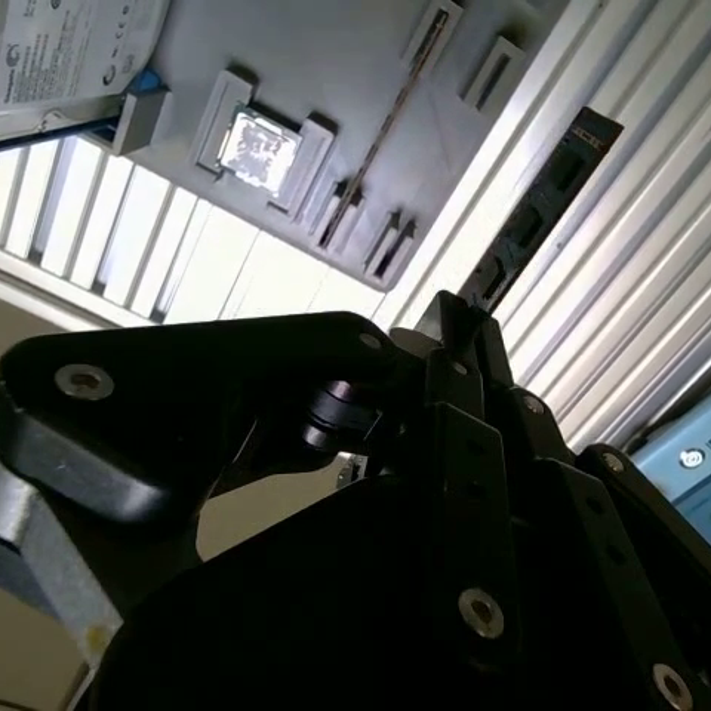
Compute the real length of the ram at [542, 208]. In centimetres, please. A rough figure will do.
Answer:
5
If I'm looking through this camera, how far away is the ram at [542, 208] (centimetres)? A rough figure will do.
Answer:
14
